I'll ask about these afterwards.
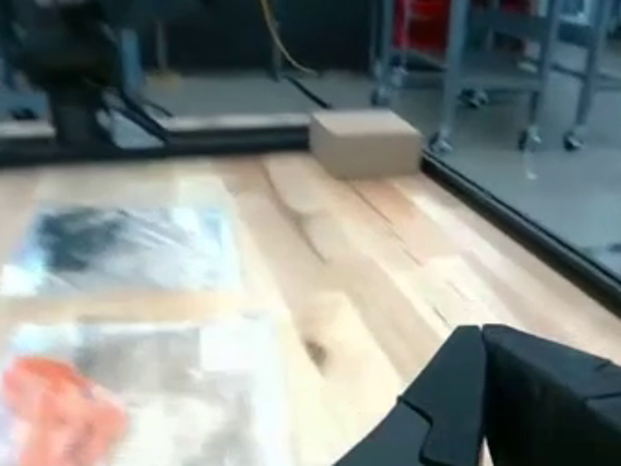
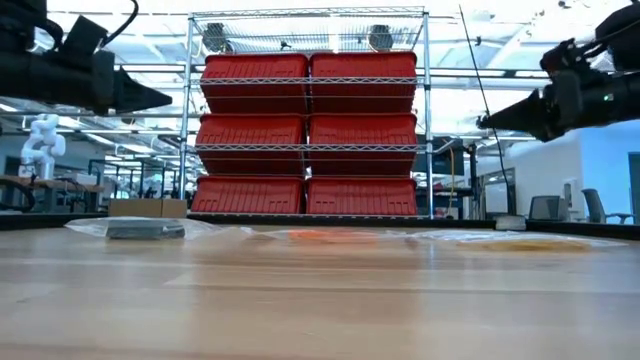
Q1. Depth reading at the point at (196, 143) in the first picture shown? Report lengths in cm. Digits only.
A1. 73.3

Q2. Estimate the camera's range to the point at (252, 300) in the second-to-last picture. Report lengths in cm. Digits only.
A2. 44.0

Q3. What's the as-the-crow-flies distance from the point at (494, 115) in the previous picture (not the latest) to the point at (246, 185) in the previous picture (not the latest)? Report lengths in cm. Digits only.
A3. 363.0

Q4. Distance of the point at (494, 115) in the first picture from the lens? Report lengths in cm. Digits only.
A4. 394.8

